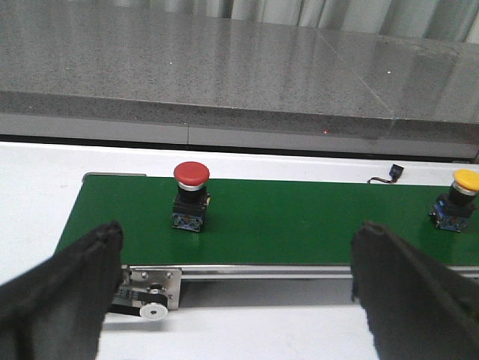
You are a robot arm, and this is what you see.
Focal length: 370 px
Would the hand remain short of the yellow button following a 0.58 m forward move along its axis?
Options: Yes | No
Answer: No
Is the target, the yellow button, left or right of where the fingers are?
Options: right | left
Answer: right
